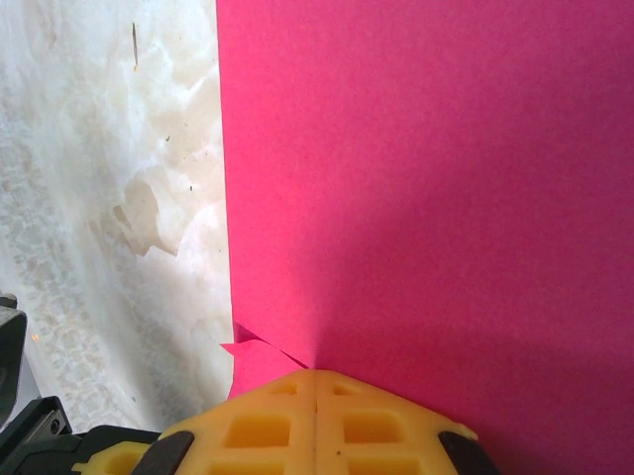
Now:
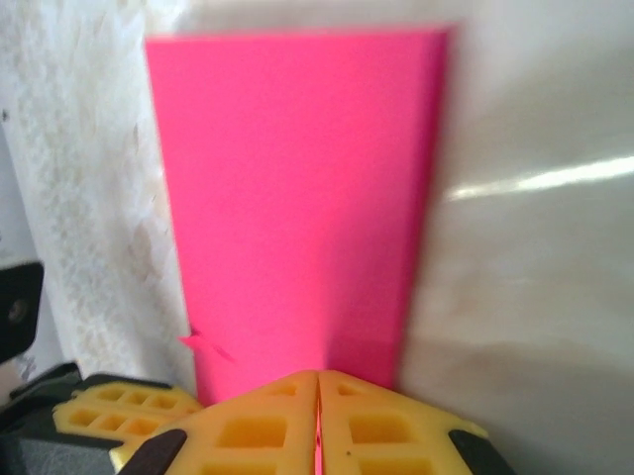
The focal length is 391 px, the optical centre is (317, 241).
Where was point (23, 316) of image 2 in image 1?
moved
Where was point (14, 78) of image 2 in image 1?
out of view
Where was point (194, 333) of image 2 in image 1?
[240, 336]
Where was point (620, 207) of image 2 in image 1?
out of view
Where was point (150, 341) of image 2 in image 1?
[149, 330]
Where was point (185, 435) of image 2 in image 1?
on the gripper
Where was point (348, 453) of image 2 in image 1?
on the gripper
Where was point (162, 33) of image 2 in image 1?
out of view
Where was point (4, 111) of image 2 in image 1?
out of view
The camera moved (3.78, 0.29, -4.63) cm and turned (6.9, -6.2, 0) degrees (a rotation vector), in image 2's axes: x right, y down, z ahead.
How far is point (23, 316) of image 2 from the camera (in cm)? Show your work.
Match in image 1: it moved, so can't triangulate
Estimated depth ≈ 15.4 cm
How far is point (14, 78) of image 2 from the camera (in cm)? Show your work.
Match in image 1: out of view, so can't triangulate
Estimated depth ≈ 36.9 cm
